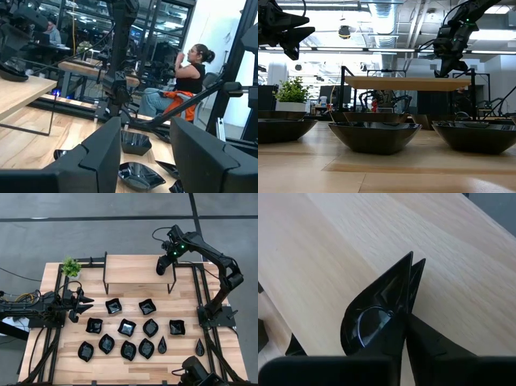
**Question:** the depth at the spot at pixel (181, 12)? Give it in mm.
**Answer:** 3977 millimetres.

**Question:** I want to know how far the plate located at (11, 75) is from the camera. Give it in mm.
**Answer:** 434 millimetres.

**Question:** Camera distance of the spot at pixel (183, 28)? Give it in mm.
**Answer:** 4033 millimetres.

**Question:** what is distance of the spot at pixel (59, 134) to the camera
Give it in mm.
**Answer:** 590 millimetres.

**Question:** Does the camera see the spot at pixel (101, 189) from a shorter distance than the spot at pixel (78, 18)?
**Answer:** Yep.

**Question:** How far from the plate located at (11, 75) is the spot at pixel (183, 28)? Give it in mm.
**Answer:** 4018 millimetres.

